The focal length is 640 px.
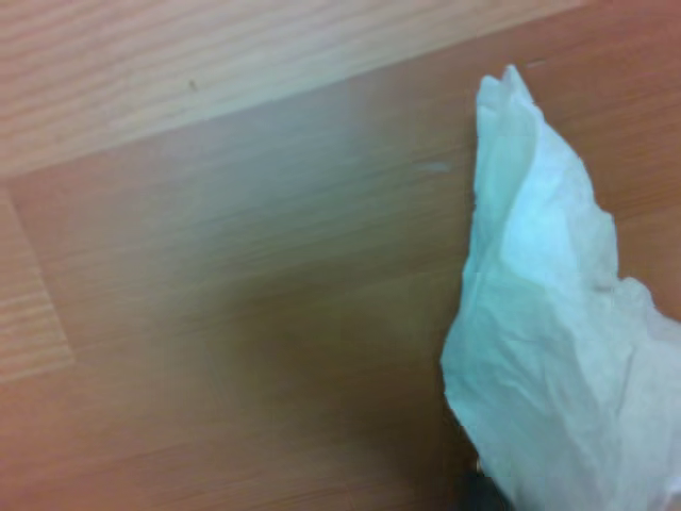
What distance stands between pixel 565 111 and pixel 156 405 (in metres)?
0.103

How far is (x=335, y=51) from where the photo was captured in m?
0.122

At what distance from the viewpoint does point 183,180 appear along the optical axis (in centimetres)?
12.7

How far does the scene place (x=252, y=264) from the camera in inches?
5.11

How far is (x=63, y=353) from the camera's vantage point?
135 millimetres

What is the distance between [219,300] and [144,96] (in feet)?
0.140

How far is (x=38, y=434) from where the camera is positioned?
0.459 ft

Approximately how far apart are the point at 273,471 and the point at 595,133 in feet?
0.317

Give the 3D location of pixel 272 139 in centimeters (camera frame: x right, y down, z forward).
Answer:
(-1.5, -2.3, 12.5)

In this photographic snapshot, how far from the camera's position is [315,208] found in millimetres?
128

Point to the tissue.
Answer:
[554,340]

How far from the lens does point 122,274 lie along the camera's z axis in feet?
0.433

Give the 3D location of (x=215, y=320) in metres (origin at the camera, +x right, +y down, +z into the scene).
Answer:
(-0.028, 0.013, 0.133)

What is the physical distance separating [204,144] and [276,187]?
1.6cm

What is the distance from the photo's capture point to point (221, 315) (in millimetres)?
132
